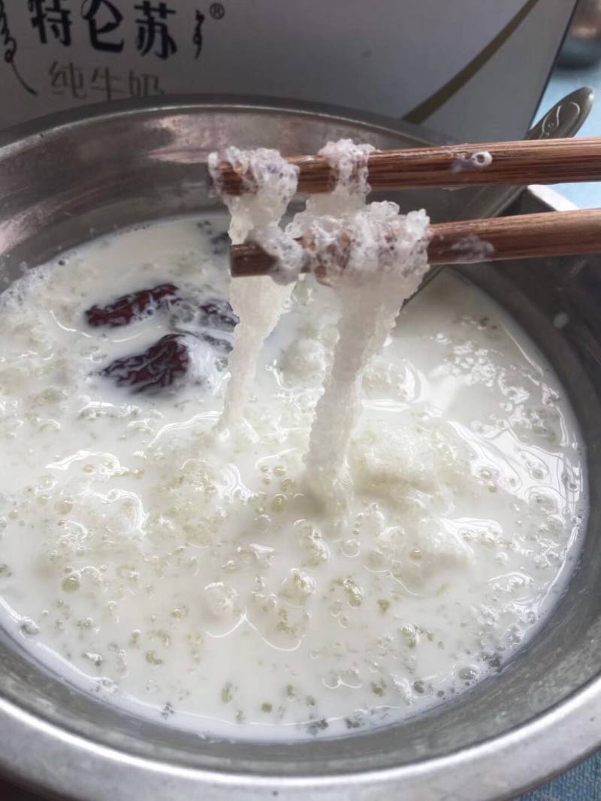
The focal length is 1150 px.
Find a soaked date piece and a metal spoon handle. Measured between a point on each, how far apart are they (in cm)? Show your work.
Soaked date piece: at (131, 306), depth ~ 34.2 cm
Metal spoon handle: at (542, 130), depth ~ 33.7 cm
Offset in the image plane ~ 13.1 cm
Depth offset = 34.2 - 33.7 = 0.5 cm
Distance = sqrt(offset in the image plane**2 + depth offset**2) = sqrt(13.1**2 + 0.5**2) = 13.1 cm
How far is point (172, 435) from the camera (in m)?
0.314
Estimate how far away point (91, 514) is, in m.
0.297
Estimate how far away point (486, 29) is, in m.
0.363
